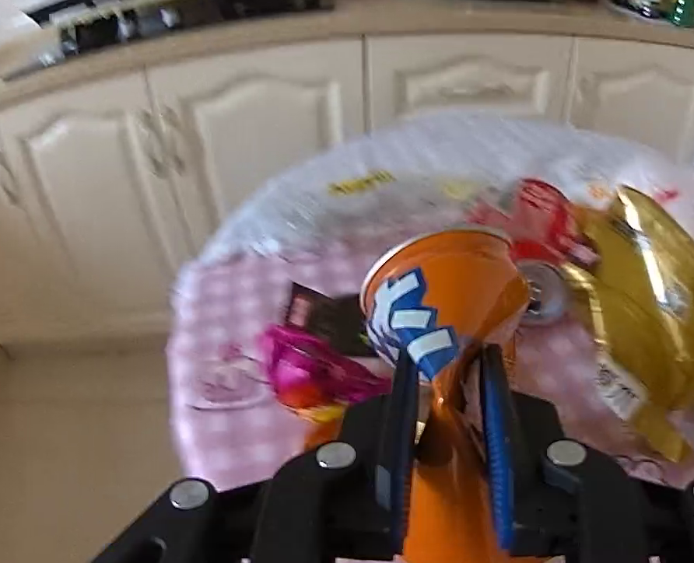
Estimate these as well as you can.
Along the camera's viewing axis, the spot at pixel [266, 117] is 84 centimetres out.
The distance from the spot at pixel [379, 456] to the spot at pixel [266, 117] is 84 centimetres.
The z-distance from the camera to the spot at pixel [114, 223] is 97 centimetres.
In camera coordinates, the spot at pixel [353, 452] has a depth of 8 centimetres.
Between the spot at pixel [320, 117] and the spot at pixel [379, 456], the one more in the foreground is the spot at pixel [379, 456].
